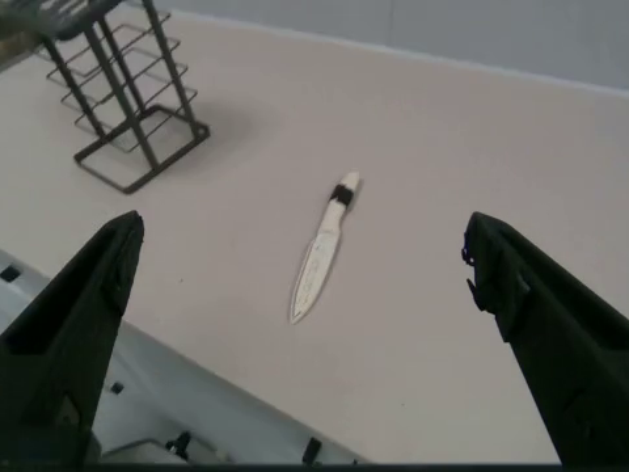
Q: Please compute the straight-line distance between the knife seen at <325, 249> and the surface at <305, 407>. (in metres) Digits only.
A: 0.158
Q: Please compute the straight-line distance between the surface at <8, 72> and the surface at <557, 289>. (in metres) Digits only.
A: 0.893
Q: Please compute the straight-line distance between the surface at <468, 49> and the surface at <501, 353>. (in metres) Digits only.
A: 0.503
Q: Please compute the straight-line distance between the surface at <36, 152> and the surface at <410, 334>. (in metres) Digits only.
A: 0.549
Q: please estimate depth for the surface at <410, 334>
(in metres) Digits only.
A: 0.399
Q: How far back is the surface at <468, 49> relative to the surface at <557, 289>, as seen by the camera? (in metres) Digits only.
A: 0.594
Q: What's the distance from my viewpoint to the knife seen at <325, 249>? (in metres) Digits only.
A: 0.451
Q: How much distance separates the camera from the surface at <305, 407>? (in metres) Digits only.
A: 0.363
